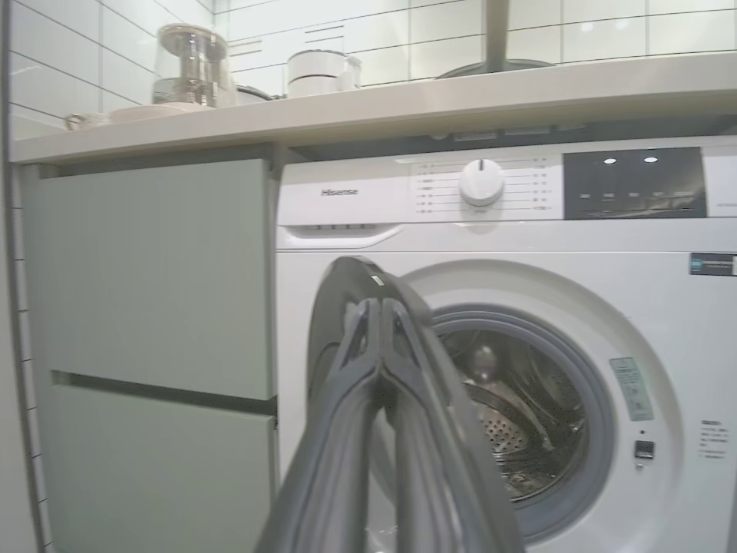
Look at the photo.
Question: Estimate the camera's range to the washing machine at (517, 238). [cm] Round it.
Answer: Roughly 44cm.

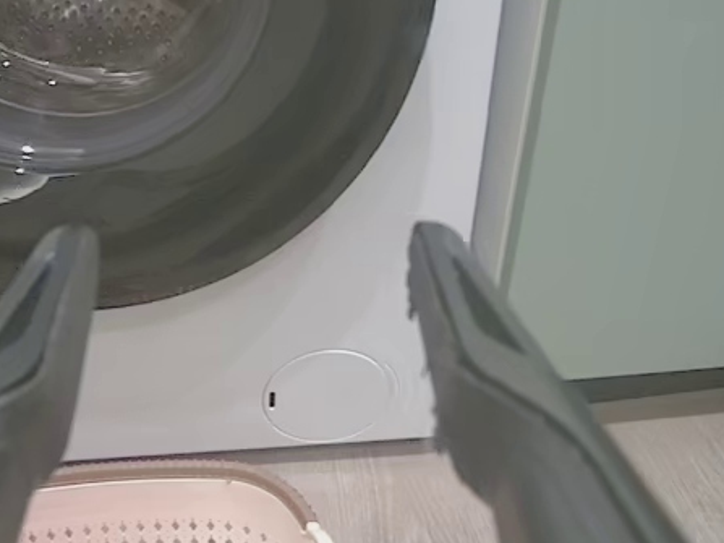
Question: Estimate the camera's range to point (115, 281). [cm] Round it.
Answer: Roughly 56cm.

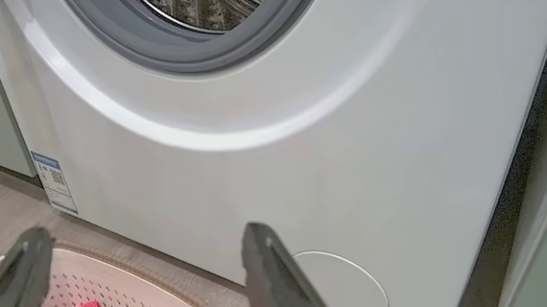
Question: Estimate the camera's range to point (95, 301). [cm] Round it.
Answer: Roughly 52cm.

